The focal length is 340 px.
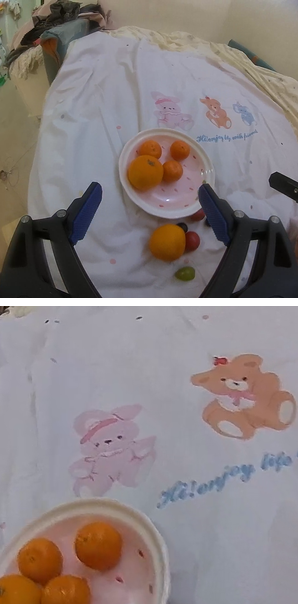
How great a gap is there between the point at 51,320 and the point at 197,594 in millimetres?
692

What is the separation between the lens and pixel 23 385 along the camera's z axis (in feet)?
1.964

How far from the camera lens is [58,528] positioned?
1.104 feet

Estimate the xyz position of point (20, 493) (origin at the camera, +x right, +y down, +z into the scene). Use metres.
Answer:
(-0.159, 0.045, 0.401)

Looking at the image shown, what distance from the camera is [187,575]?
0.262 m

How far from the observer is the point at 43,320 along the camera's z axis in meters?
0.750

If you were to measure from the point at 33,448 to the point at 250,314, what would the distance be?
1.241ft

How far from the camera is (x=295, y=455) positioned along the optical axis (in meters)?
0.301

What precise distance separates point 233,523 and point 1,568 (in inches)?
9.25

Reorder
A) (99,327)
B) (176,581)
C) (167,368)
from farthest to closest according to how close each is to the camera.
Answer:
(99,327) > (167,368) > (176,581)

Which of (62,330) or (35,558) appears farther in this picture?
(62,330)

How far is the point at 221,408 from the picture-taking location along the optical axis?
0.372m

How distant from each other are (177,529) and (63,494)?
150 millimetres

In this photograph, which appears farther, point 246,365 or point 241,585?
point 246,365

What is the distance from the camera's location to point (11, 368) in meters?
0.680

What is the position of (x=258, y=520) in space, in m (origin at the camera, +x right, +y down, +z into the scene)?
(0.092, 0.050, 0.271)

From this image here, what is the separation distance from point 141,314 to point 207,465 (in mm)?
395

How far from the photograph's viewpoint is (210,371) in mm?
422

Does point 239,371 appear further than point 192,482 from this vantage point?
Yes

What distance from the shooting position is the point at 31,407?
522 mm

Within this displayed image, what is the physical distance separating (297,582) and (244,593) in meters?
0.042

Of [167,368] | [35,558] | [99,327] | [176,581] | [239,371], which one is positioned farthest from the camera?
[99,327]

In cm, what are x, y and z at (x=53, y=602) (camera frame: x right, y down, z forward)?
(-8.0, 12.2, 25.9)
